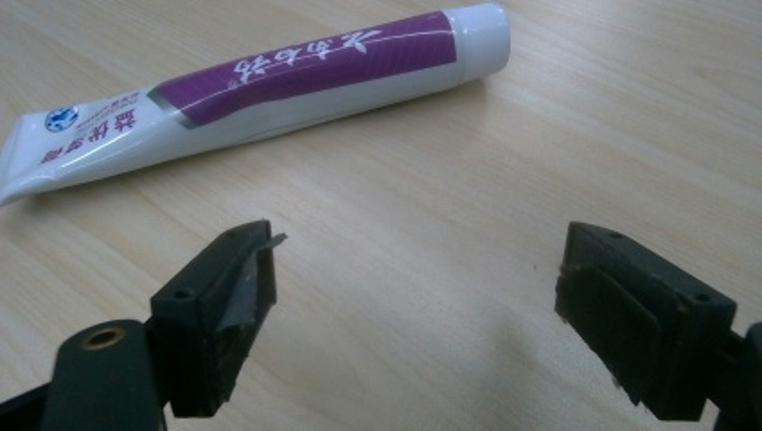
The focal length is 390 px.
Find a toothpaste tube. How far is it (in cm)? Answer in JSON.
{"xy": [286, 88], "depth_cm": 14.0}
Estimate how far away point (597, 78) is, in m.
0.175
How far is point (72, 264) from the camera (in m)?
0.140
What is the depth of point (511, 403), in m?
0.116
